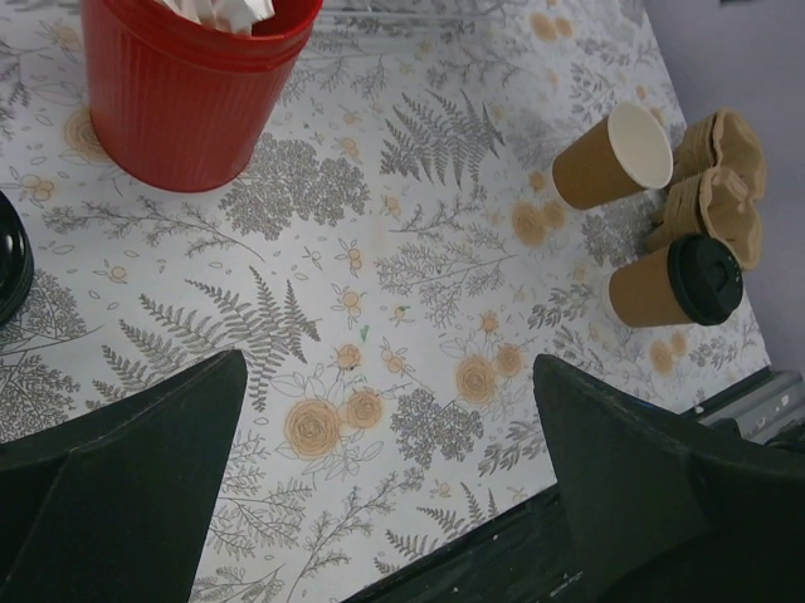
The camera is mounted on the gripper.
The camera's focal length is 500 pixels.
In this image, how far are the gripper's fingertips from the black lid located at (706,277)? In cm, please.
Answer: 39.1 centimeters
